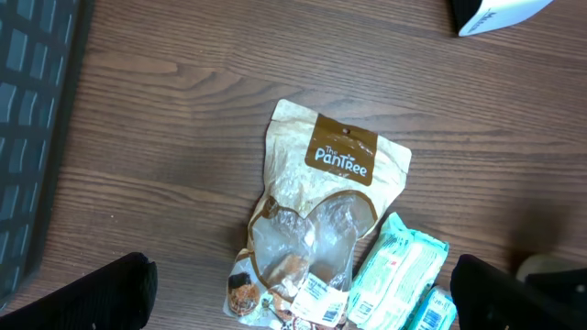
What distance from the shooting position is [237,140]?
31.1 cm

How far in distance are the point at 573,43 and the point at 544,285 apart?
0.906 ft

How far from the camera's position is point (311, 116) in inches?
12.21

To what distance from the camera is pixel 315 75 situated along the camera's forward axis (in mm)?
317

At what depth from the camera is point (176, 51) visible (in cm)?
30.4

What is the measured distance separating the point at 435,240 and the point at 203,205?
243mm

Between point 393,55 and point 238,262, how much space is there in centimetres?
27.1

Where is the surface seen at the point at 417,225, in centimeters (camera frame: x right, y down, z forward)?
(13.6, 6.7, 33.0)

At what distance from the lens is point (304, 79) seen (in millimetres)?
316

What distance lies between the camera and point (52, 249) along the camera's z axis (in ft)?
0.974

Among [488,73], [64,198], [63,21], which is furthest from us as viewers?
[488,73]

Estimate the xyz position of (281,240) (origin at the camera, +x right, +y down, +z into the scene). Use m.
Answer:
(-0.014, 0.073, 0.290)

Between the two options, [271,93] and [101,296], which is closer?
[101,296]

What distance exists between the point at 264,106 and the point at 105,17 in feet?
0.599

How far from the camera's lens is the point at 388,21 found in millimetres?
323

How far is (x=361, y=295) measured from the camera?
0.304 m
